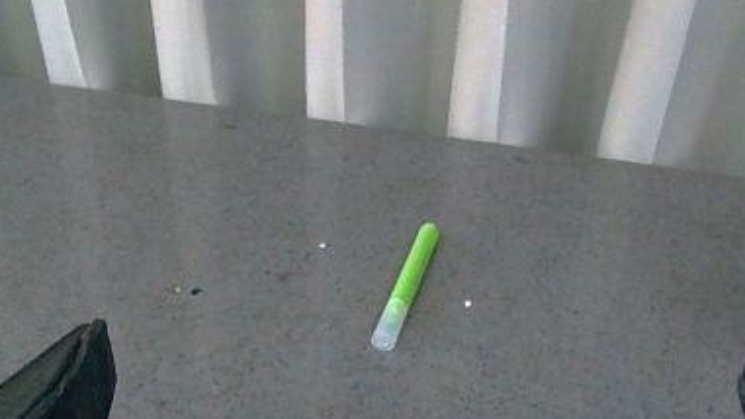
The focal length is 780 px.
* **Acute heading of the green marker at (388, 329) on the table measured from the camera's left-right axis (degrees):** 72
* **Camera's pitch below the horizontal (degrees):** 33
